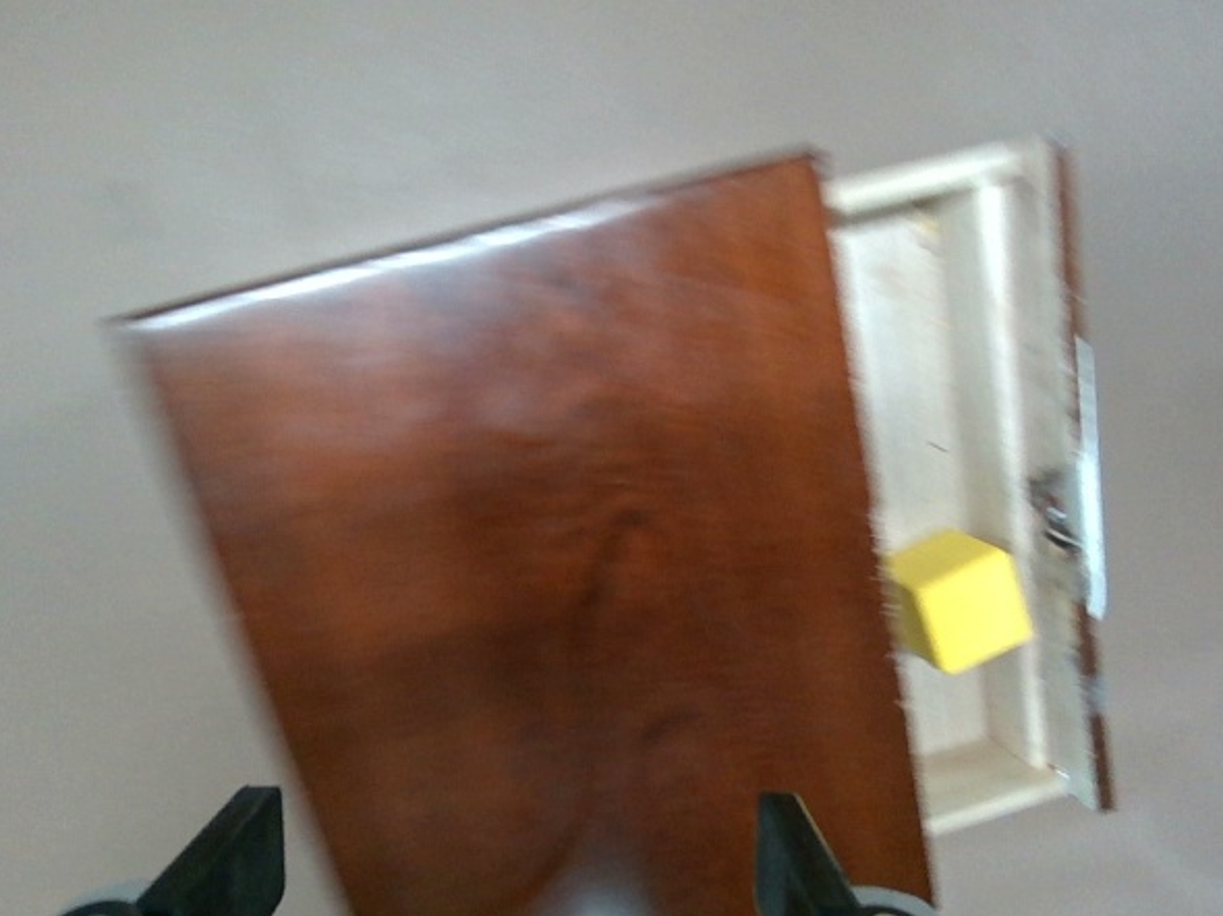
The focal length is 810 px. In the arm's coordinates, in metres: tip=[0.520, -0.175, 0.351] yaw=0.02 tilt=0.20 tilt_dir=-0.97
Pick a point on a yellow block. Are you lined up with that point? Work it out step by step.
Yellow block: at (960, 589)
Going straight down, the gripper lands at: (500, 568)
Gap right in the picture ≈ 0.222 m
Gap up in the picture ≈ -0.040 m
Picture right, in the arm's axes = (cos(yaw), sin(yaw)) = (cos(0.02), sin(0.02)) = (1.000, 0.020)
Picture up, in the arm's axes = (-sin(yaw), cos(yaw)) = (-0.020, 1.000)
Move = gap right * picture right + gap up * picture up = 0.222 * (1.000, 0.020) + (-0.040) * (-0.020, 1.000) = (0.223, -0.036) m
Target = tip + move = (0.520, -0.175) + (0.223, -0.036) = (0.743, -0.211) m
Length of the move = sqrt(0.223^2 + (-0.036)^2) = 0.226 m
Lined up (within 0.02 m)? 0.226 >= 0.02, so no
